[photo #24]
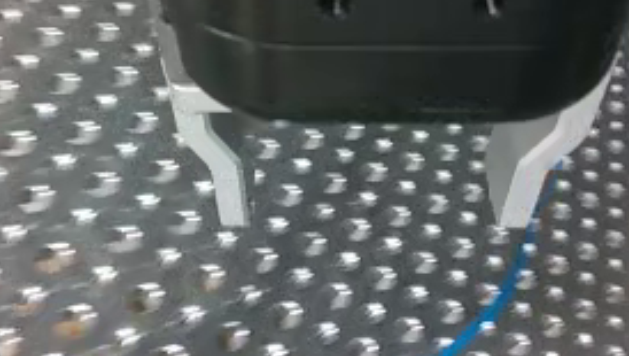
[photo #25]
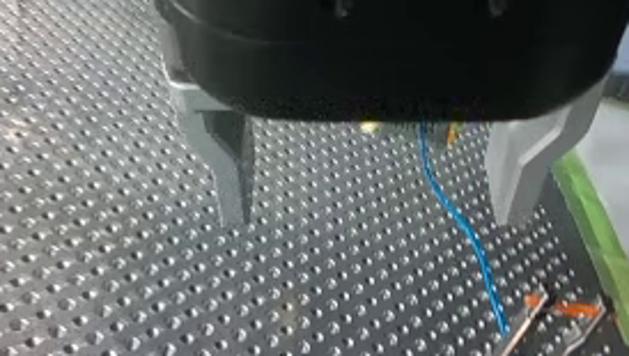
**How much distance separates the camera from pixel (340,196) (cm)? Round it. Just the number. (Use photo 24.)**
25

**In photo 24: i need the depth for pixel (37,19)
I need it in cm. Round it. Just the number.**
24

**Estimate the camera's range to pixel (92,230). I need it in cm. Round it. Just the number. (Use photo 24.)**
21

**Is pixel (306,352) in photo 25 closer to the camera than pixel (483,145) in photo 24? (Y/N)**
N

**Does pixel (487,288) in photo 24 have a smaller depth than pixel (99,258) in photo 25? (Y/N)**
Y

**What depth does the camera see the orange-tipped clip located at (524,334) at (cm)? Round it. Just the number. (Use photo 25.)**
27

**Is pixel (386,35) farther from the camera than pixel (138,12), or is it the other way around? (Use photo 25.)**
pixel (138,12)

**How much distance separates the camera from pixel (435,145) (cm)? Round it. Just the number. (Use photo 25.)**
67

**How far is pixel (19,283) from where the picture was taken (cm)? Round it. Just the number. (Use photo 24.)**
20

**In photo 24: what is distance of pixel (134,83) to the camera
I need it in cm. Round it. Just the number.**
24

